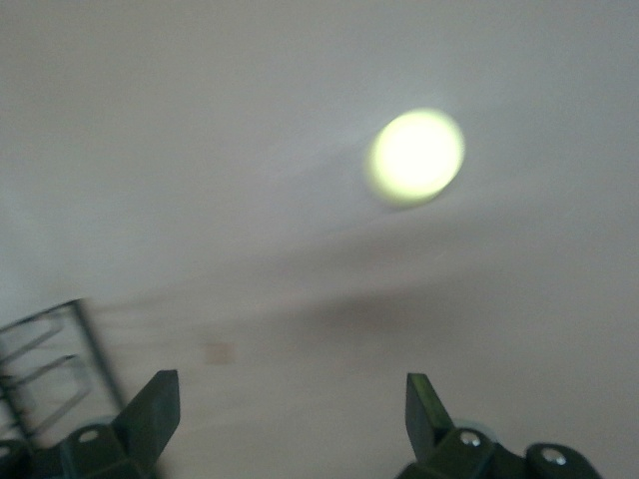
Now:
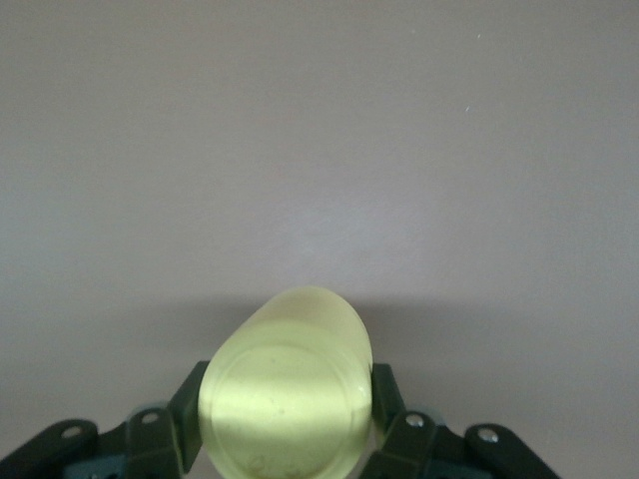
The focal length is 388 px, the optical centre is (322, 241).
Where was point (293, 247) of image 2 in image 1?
[344, 115]
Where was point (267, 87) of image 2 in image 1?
out of view
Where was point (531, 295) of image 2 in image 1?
[534, 86]
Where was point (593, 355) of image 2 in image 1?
[593, 115]
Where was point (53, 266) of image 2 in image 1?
[185, 189]
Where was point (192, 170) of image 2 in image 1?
[252, 85]
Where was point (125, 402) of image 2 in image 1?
[268, 260]
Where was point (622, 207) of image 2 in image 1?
out of view
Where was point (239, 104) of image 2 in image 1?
[268, 21]
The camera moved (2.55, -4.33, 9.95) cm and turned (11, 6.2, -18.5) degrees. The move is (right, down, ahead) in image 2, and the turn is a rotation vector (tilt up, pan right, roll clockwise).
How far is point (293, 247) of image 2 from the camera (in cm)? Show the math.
Match in image 1: (344, 115)
Lens distortion: small
Without the rotation = (344, 115) rotated by (-11, -6.2, 18.5) degrees = (328, 199)
Disparity in y = 199 − 247 = -48 px
Pixels from centre = 199 − 241 = -42 px
Depth = (focal length × move down − pixels from centre × move ahead) / disparity = (388 × (-4.33) − (-42) × 9.95) / (-48) = (-1680.04 − (-417.9)) / (-48) = -1262.14 / (-48) = 26.3 cm
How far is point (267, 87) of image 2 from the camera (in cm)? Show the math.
Match in image 1: out of view, so can't triangulate
Depth ≈ 26.8 cm
